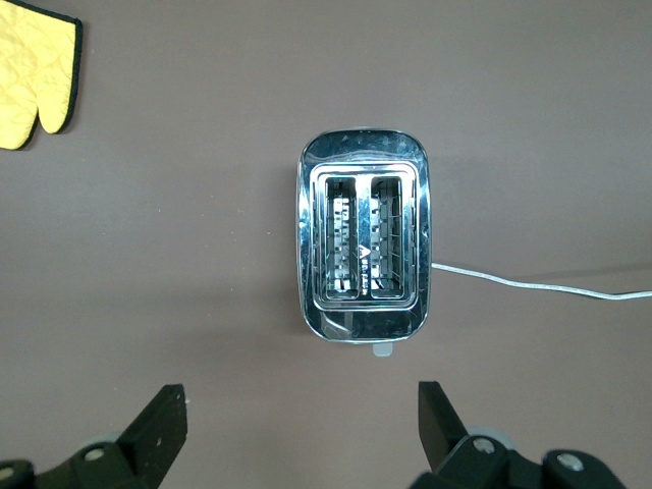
the spot at pixel (493,178) camera range: 62.3 cm
the spot at pixel (438,363) observed depth: 64.1 cm
lens-to-spot at pixel (475,230) distance: 62.8 cm
